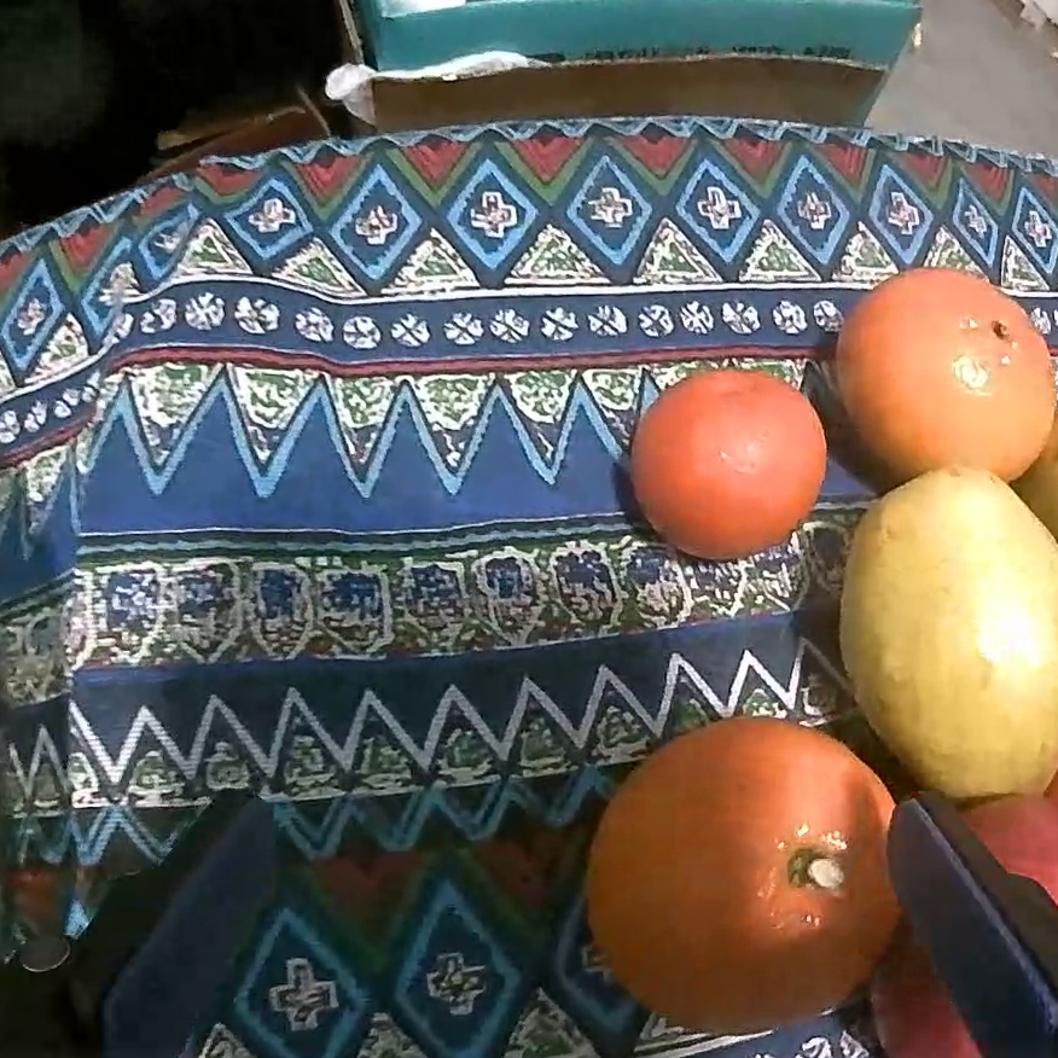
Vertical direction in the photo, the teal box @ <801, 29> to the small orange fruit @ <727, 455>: down.
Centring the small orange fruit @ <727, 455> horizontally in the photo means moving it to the left.
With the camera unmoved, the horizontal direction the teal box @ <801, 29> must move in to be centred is left.
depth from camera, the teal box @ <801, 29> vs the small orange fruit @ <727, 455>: farther
